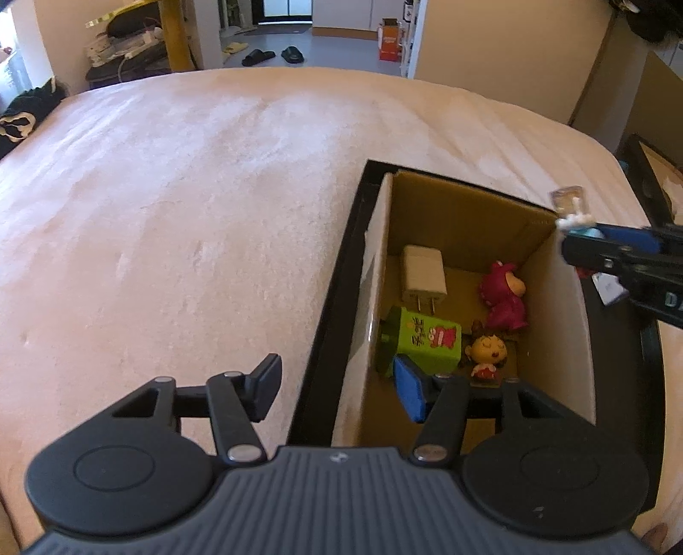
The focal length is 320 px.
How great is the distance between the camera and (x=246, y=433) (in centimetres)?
6.7

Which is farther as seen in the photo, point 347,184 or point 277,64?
point 277,64

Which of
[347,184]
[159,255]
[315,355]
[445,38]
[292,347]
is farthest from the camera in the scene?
[445,38]

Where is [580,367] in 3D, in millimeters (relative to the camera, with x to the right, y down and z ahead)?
(167, 57, 165)

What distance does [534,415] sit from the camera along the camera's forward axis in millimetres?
74

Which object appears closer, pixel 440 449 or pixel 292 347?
pixel 440 449

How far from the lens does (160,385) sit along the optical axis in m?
0.085

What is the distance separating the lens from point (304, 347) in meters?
0.259

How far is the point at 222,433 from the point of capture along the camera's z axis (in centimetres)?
6.6

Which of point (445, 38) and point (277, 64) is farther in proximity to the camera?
point (277, 64)

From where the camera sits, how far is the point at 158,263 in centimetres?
29.9

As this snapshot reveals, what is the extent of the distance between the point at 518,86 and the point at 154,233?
1770 millimetres

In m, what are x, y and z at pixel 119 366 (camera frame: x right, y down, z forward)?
(-0.206, 0.078, 0.240)

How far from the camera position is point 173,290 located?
0.930 feet

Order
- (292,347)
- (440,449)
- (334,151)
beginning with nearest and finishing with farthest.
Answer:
(440,449) → (292,347) → (334,151)

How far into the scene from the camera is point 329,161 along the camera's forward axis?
0.393 metres

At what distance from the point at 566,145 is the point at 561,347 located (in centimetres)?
55.1

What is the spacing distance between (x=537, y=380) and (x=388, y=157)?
0.332m

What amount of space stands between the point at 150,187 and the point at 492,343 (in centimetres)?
44.5

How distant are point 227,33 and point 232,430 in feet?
11.121

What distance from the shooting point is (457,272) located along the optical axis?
0.294m

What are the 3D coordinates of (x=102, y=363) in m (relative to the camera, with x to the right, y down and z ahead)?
(-0.229, 0.078, 0.239)

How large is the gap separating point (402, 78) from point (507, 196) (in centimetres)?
43.4
